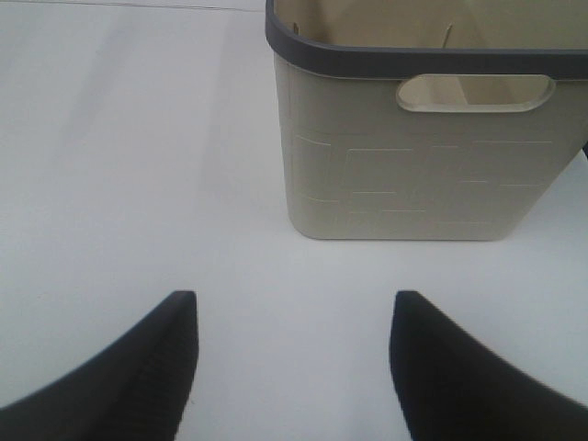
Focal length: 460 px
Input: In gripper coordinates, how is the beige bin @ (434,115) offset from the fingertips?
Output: right: 80 mm, up: 28 mm, forward: 151 mm
